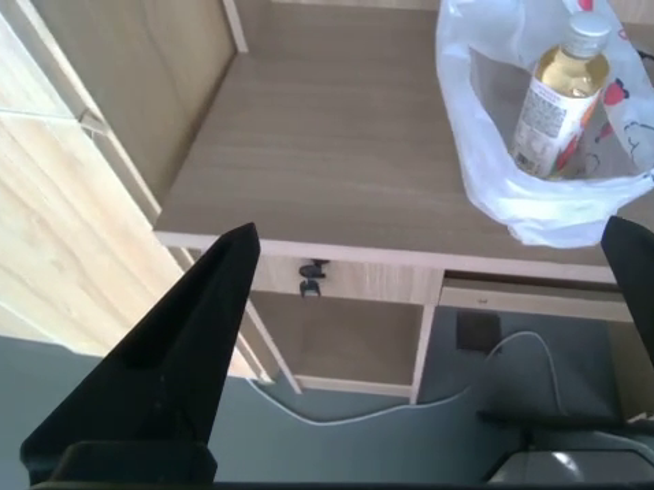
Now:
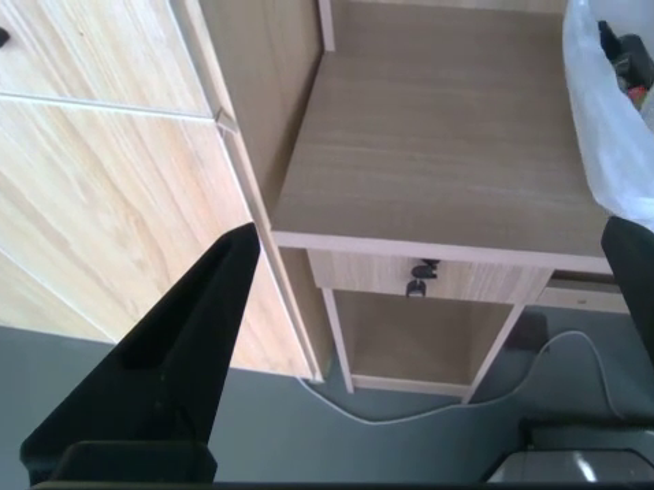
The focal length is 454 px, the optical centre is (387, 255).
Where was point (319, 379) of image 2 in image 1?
[268, 380]
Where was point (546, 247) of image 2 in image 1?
[425, 245]
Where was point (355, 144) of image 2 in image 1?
[251, 144]
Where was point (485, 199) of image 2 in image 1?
[371, 198]
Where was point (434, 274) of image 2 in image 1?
[323, 274]
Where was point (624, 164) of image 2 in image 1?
[486, 162]
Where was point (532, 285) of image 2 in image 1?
[429, 285]
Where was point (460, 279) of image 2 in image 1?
[356, 280]
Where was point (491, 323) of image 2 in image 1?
[419, 323]
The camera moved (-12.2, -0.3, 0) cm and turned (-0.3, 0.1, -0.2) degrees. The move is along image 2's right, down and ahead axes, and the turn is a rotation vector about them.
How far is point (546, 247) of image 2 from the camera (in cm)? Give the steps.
Match in image 1: (425, 245)
Lens distortion: small
Without the rotation = (425, 245) rotated by (0.3, -0.1, 0.2) degrees = (424, 243)
Disparity in x = 424 − 546 = -122 px
Pixels from centre = 424 − 387 = 37 px
Depth = (focal length × move right − pixels from centre × move ahead) / disparity = (454 × (-12.2) − 37 × 0) / (-122) = (-5538.8 − 0) / (-122) = -5538.8 / (-122) = 45.4 cm
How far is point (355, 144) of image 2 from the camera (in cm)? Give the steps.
Match in image 1: (251, 144)
Lens distortion: small
Without the rotation = (251, 144) rotated by (0.3, -0.1, 0.2) degrees = (250, 141)
Disparity in x = 250 − 355 = -105 px
Pixels from centre = 250 − 387 = -137 px
Depth = (focal length × move right − pixels from centre × move ahead) / disparity = (454 × (-12.2) − (-137) × 0) / (-105) = (-5538.8 − 0) / (-105) = -5538.8 / (-105) = 52.8 cm
